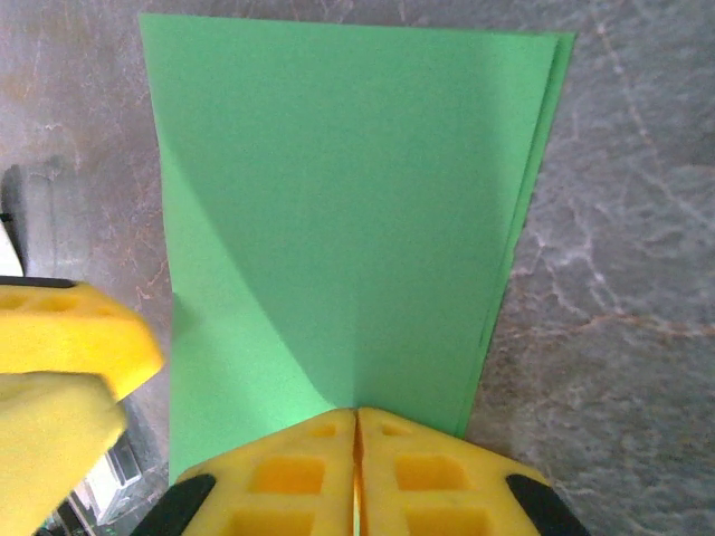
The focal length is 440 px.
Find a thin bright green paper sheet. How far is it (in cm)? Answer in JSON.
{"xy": [351, 166], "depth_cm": 7.9}
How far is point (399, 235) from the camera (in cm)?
7.5
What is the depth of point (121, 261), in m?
0.172
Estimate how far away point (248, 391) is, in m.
0.120
